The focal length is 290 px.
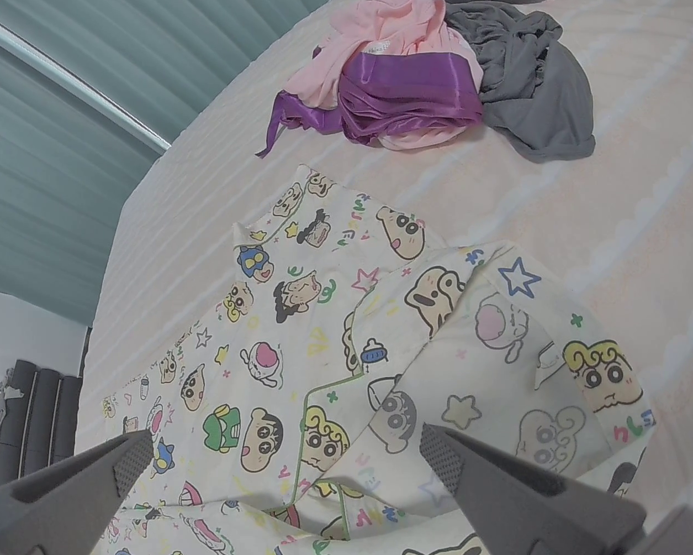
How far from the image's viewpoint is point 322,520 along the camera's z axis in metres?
0.153

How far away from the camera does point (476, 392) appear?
0.554 ft

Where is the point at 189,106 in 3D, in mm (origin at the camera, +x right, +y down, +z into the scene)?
(-749, -891, 1178)

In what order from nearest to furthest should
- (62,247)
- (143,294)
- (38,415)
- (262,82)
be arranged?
(143,294) < (262,82) < (38,415) < (62,247)

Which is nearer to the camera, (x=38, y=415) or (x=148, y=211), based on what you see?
(x=148, y=211)

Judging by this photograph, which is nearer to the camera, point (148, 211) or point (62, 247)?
point (148, 211)

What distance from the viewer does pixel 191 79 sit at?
43.30 inches

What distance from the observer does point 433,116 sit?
24.2 cm

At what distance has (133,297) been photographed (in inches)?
19.71

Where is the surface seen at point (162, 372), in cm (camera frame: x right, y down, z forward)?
(-24.8, 13.1, 32.3)

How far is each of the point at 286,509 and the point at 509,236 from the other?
10.19 inches

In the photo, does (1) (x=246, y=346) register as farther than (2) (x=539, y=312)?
Yes

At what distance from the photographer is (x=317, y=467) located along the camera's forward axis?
17.6cm

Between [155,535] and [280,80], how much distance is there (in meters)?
0.877

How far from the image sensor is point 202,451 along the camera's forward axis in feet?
0.757

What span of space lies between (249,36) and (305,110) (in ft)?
4.052

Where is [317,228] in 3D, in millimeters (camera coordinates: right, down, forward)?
(-28, -49, 283)

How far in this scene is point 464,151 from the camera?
25.7 cm

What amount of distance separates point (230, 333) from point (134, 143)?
1.527m

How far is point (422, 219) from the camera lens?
0.813 ft

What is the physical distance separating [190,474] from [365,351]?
22.3cm

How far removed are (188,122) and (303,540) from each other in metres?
1.661

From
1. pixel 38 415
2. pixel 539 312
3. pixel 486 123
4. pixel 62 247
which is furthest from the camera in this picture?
pixel 62 247
